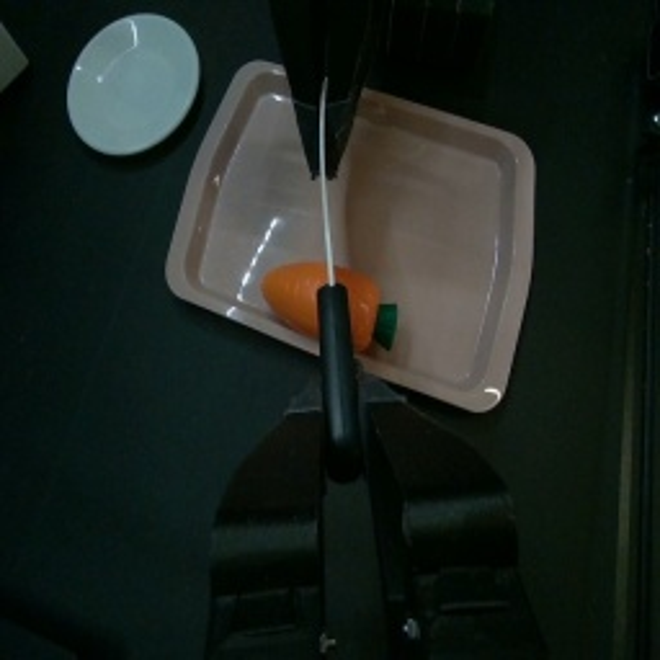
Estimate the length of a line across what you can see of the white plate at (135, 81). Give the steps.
Real size ≈ 9.6 cm
Edges: (70, 85), (197, 85)
Size in the image = 197 - 70 = 127 px
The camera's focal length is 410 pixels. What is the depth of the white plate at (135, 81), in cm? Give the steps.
Depth = focal length × real size / size in the image = 410 × 9.6 / 127 = 31.0 cm
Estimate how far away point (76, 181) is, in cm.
28.7
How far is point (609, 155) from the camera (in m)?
0.274
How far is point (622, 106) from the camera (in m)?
0.283
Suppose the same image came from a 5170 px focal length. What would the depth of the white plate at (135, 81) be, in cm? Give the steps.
Depth = focal length × real size / size in the image = 5170 × 9.6 / 127 = 390.8 cm
